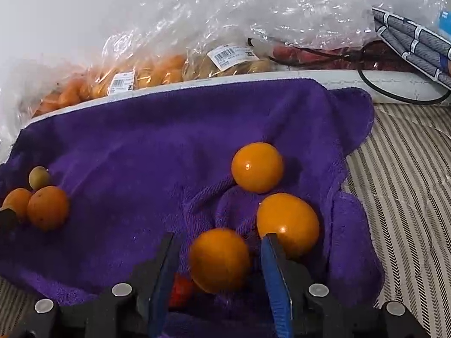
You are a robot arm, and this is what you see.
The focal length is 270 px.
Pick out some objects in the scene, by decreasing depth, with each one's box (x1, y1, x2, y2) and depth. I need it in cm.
- orange fruit: [66, 76, 91, 102], 39.4 cm
- orange fruit: [58, 86, 81, 108], 37.4 cm
- orange fruit: [90, 67, 119, 99], 36.6 cm
- orange fruit: [33, 93, 60, 117], 35.0 cm
- orange fruit: [160, 68, 183, 85], 31.3 cm
- orange fruit: [27, 186, 69, 231], 18.5 cm
- orange fruit: [231, 142, 284, 194], 16.5 cm
- orange fruit: [256, 193, 320, 258], 12.3 cm
- orange fruit: [189, 228, 251, 294], 11.5 cm

